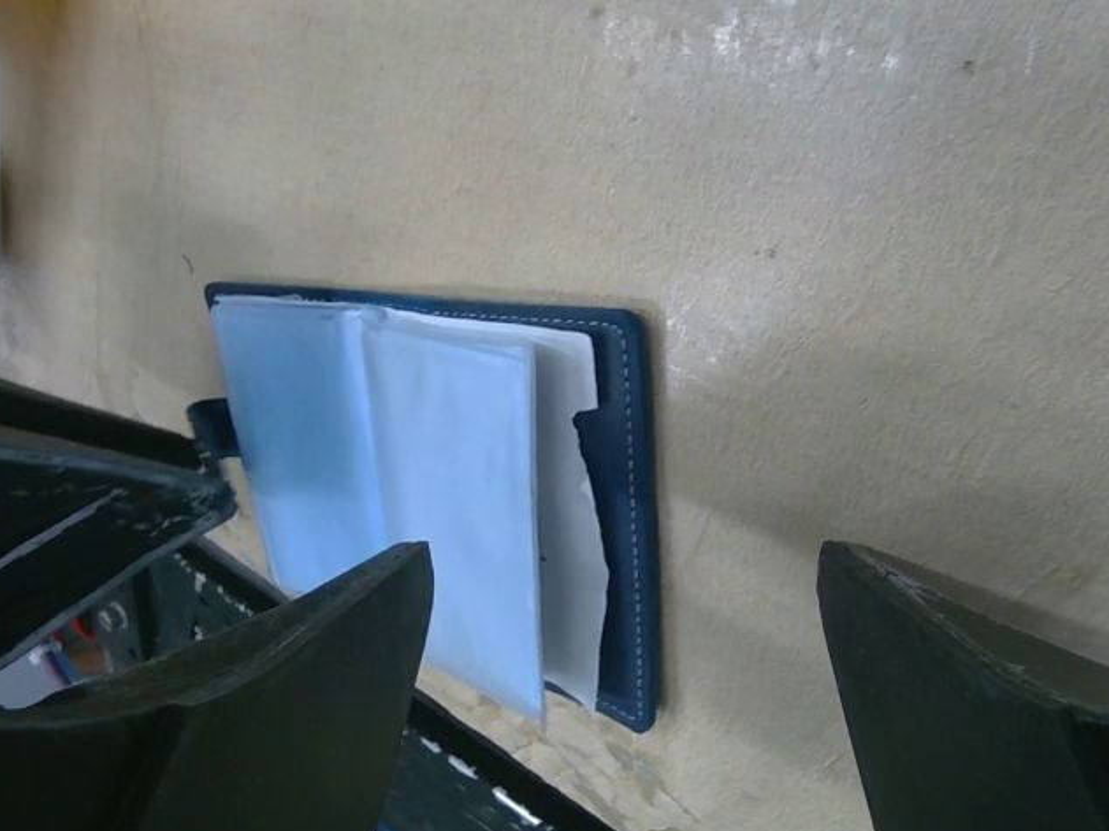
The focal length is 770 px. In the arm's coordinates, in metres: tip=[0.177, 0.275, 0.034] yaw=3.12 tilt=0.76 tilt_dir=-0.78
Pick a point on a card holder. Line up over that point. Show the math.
Card holder: at (614, 429)
Spot straight below the gripper: (687, 521)
Gap right in the picture ≈ -0.014 m
Gap up in the picture ≈ 0.021 m
Picture right, in the arm's axes = (cos(yaw), sin(yaw)) = (cos(3.12), sin(3.12)) = (-1.000, 0.022)
Picture up, in the arm's axes = (-sin(yaw), cos(yaw)) = (-0.022, -1.000)
Move = gap right · picture right + gap up · picture up = -0.014 · (-1.000, 0.022) + 0.021 · (-0.022, -1.000) = (0.014, -0.021) m
Target = tip + move = (0.177, 0.275) + (0.014, -0.021) = (0.191, 0.254) m
Length of the move = √(0.014² + (-0.021)²) = 0.025 m
Lined up to begin with (within 0.02 m)? 0.025 ≥ 0.02, so no
